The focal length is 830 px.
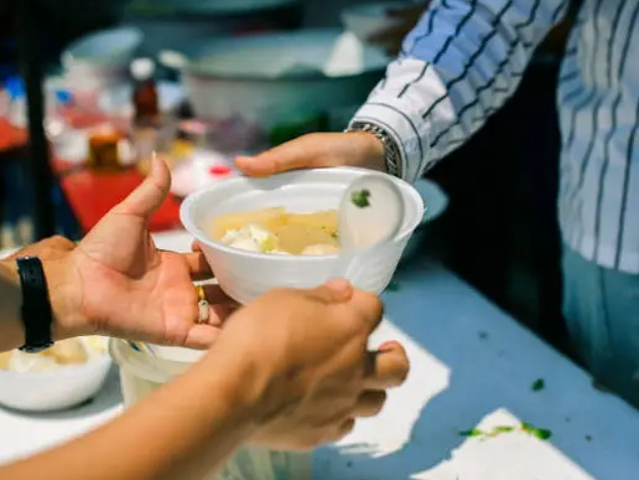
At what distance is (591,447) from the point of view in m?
1.31

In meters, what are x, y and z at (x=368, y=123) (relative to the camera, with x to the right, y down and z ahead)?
(0.08, -0.20, 1.42)

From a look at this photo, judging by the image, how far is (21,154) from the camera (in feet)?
9.52

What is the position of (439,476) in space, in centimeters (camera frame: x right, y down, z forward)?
(18, 36, 125)

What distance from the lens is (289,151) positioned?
1237mm

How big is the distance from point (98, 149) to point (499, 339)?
151cm

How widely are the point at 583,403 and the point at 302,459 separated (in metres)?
0.54

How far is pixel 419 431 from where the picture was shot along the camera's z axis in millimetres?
1359

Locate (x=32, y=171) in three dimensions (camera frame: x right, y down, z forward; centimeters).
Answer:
(-84, -20, 242)

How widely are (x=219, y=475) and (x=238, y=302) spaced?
0.23 m

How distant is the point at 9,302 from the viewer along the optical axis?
1157mm

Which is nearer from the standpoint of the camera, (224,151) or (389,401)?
(389,401)

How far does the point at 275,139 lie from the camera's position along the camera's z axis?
2439 mm

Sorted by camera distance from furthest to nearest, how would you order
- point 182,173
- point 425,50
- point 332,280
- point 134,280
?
point 182,173 → point 425,50 → point 134,280 → point 332,280

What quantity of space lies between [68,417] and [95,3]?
13.9 feet

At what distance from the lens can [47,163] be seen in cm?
243

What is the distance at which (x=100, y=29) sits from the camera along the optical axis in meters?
4.93

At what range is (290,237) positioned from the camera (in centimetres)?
111

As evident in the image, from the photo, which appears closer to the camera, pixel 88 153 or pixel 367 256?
pixel 367 256

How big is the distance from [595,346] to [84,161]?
5.64 feet

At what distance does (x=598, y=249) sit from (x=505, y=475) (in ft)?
1.78

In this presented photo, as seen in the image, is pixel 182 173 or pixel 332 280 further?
pixel 182 173

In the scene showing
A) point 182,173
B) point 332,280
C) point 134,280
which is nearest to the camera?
point 332,280
